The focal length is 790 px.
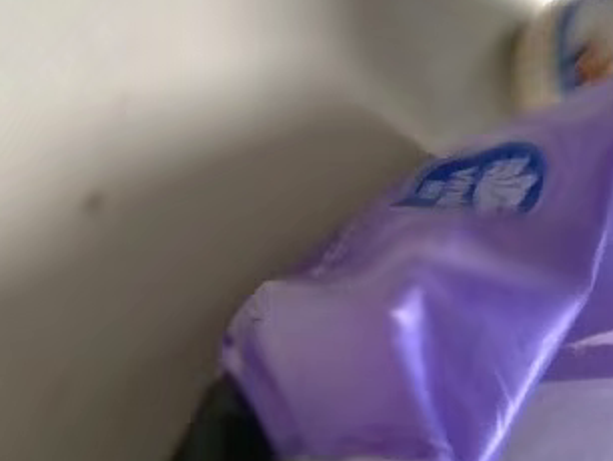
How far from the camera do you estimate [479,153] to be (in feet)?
0.356

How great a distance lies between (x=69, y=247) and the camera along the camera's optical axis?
117 millimetres

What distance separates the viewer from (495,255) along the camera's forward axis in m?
0.083

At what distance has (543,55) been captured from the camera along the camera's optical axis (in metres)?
0.186

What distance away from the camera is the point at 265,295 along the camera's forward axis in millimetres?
92

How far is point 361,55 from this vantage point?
172 millimetres

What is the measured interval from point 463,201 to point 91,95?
0.065 m

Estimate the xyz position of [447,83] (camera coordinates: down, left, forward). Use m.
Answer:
(-0.032, -0.031, 0.184)

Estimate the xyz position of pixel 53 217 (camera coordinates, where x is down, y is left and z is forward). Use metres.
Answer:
(-0.002, 0.038, 0.118)

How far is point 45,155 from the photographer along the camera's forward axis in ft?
0.398

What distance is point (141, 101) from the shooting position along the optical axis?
0.439 ft

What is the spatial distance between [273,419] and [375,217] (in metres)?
0.038

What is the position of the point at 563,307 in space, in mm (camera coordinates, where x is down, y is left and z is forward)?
(8, -26, 80)

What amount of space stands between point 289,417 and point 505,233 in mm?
30

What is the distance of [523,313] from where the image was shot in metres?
0.079
